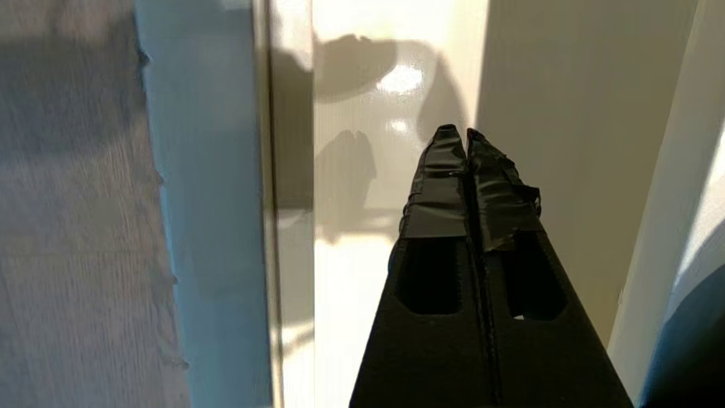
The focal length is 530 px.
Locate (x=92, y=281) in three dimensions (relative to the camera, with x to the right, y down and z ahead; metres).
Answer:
(-0.281, 0.081, 0.587)

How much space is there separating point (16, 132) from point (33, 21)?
0.334 ft

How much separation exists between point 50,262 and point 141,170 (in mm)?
137

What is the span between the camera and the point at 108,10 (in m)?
0.484

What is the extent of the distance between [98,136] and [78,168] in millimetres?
39

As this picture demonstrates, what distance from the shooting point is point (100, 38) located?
491mm

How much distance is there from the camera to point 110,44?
1.626ft

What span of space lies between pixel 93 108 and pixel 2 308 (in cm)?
23.8

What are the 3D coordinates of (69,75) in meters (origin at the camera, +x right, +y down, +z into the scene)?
(-0.263, -0.116, 0.498)

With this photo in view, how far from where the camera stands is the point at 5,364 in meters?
0.611

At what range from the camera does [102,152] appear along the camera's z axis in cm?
53.0

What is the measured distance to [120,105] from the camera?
0.519 m

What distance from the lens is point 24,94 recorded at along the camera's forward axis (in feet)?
1.631

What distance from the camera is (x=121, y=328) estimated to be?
61.6 cm

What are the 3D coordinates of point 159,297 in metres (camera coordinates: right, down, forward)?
(-0.220, 0.102, 0.608)

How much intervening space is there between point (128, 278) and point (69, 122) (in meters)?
0.174

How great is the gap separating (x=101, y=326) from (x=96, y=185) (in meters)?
0.168

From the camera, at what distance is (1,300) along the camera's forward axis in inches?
22.75
